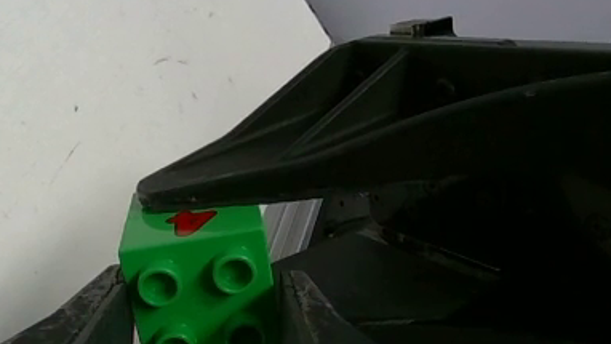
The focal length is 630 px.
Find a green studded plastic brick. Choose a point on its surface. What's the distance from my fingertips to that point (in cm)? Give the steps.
Where the fingertips would meet: at (206, 283), depth ≈ 14.9 cm
Green studded plastic brick: at (197, 266), depth ≈ 13.6 cm
Ahead = object depth − fingertip depth = 13.6 − 14.9 = -1.3 cm
Right of the fingertips ≈ -0.2 cm
Down from the fingertips ≈ -0.5 cm
Total distance = √(ahead² + right² + down²) = √((-1.3)² + (-0.2)² + (-0.5)²) = 1.4 cm
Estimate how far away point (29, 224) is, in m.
0.338
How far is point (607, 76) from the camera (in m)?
0.114
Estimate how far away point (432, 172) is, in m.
0.136
